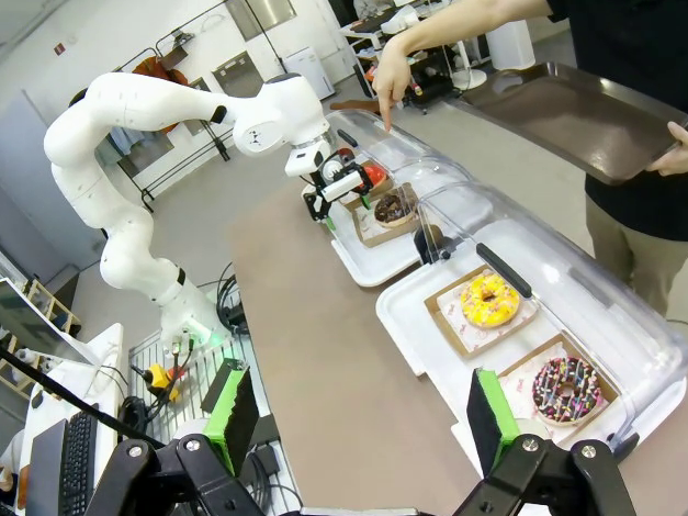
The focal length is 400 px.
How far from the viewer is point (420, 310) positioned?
2.155ft

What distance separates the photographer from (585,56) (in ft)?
1.83

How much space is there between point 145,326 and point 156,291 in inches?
72.46

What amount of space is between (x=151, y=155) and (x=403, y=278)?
12.788 feet

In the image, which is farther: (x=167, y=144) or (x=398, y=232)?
(x=167, y=144)

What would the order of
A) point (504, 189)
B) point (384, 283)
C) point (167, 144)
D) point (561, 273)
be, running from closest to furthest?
point (561, 273) < point (384, 283) < point (504, 189) < point (167, 144)

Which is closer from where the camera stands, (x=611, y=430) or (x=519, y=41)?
(x=611, y=430)

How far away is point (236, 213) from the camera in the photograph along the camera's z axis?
298.8cm

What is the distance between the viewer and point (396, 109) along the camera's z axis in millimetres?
3279

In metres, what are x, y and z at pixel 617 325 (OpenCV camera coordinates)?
(0.402, 0.097, 0.484)

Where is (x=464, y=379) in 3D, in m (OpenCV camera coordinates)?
(0.175, 0.175, 0.542)

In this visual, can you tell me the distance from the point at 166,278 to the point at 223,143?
11.537ft

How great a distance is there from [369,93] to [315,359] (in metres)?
3.40

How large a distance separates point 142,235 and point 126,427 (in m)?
0.45

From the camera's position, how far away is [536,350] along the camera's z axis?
510 millimetres

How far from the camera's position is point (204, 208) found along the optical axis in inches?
130.72

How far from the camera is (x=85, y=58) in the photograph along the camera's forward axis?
286.2cm

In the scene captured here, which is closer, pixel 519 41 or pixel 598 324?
pixel 598 324

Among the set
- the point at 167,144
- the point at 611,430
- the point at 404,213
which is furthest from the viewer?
the point at 167,144

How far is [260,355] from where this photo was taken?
0.75 metres

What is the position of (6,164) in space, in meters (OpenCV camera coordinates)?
(-3.312, -0.949, 2.811)

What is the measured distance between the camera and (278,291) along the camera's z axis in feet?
2.80

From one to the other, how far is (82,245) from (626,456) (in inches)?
181.02
